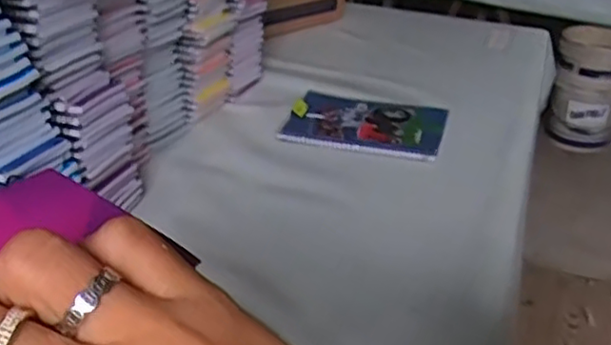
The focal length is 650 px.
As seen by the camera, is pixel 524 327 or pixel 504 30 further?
pixel 524 327

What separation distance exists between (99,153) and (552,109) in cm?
237.4

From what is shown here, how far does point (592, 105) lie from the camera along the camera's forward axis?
2581 mm

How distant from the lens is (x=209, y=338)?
16.0 cm

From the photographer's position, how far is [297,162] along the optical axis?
83.3 centimetres

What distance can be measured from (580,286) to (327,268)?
3.921 ft

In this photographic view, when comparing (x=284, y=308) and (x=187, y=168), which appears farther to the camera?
(x=187, y=168)

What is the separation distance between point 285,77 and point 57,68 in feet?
1.747

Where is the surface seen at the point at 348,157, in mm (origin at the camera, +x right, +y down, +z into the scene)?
(57, -19, 851)

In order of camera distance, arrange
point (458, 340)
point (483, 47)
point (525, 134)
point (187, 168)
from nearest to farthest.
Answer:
point (458, 340)
point (187, 168)
point (525, 134)
point (483, 47)

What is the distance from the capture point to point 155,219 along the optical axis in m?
0.699

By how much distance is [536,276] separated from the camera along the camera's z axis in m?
1.656

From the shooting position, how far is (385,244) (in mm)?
683

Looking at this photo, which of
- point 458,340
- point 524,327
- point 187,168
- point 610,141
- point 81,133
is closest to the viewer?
point 458,340

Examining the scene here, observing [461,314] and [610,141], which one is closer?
[461,314]

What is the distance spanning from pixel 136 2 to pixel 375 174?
349 millimetres

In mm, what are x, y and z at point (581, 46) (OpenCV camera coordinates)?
(1069, -489, 2529)

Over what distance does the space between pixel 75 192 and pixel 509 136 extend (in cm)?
99.4

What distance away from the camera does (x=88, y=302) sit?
0.148m

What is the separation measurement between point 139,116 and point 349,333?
0.407 m

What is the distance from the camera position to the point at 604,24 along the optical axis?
2.587 metres

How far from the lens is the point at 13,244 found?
14.6 centimetres

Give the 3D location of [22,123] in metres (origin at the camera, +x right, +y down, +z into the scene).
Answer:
(-0.248, -0.043, 0.572)
